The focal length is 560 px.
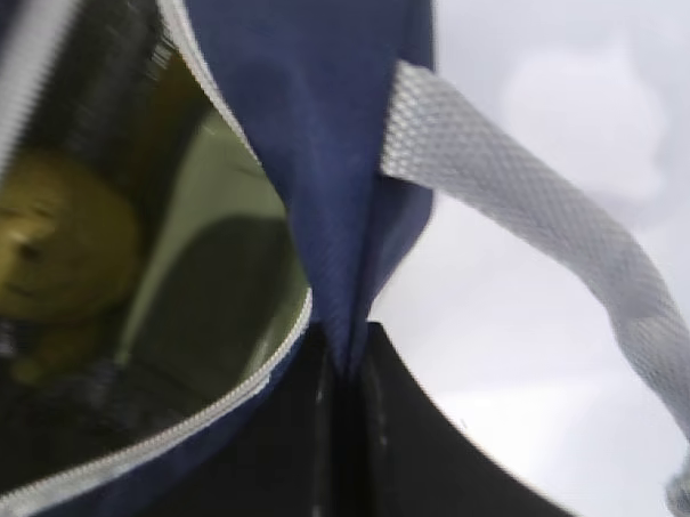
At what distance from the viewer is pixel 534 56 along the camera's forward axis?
30.2 cm

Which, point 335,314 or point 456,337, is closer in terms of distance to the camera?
point 335,314

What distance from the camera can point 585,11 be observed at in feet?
0.98

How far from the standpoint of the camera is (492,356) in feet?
0.98

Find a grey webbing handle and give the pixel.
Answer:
(530, 228)

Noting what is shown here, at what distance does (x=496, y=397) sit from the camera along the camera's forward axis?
295 mm

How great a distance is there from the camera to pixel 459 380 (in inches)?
11.79

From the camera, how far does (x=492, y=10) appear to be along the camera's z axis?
0.31 metres

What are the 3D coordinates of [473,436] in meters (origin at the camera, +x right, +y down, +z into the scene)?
(0.068, 0.093, 0.297)

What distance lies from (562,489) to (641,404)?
0.190 feet

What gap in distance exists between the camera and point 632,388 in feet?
0.93

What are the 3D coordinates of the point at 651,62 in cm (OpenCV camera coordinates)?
(16.0, -10.2, 29.0)

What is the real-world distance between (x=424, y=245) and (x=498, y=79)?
0.10m

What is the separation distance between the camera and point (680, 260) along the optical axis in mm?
285

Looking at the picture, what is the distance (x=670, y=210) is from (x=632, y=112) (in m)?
0.05

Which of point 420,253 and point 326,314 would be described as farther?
point 420,253

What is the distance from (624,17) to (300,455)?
30.9cm

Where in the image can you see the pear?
[51,245]
